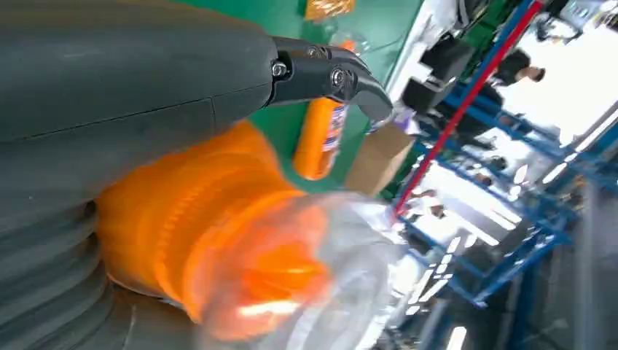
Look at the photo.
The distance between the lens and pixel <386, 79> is 0.896 meters.
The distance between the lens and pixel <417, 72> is 0.942 meters.
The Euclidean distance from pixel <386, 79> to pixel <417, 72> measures 0.121 meters.
